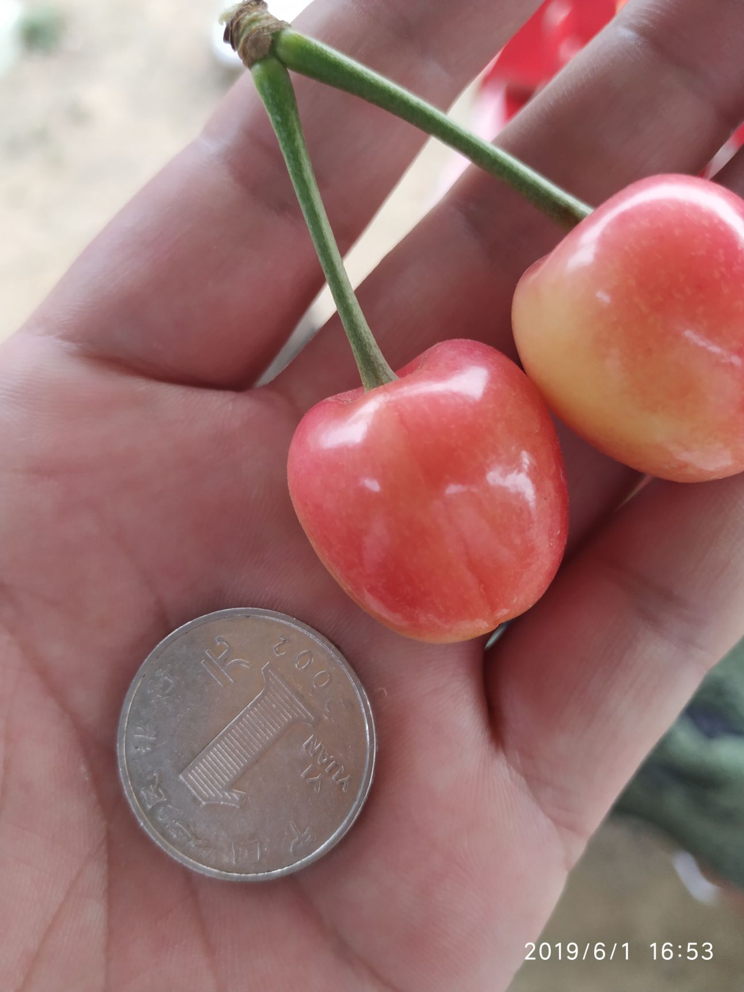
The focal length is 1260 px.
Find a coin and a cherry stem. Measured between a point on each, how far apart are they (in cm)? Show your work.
Coin: at (245, 744), depth ≈ 11.9 cm
Cherry stem: at (317, 216), depth ≈ 11.0 cm
Gap across the image ≈ 4.8 cm
Depth gap = 11.9 − 11.0 = 0.9 cm
Straight-line distance = √(gap across the image² + depth gap²) = √(4.8² + 0.9²) = 4.9 cm
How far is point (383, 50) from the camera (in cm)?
12.2
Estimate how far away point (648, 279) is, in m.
0.100
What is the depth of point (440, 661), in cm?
12.1
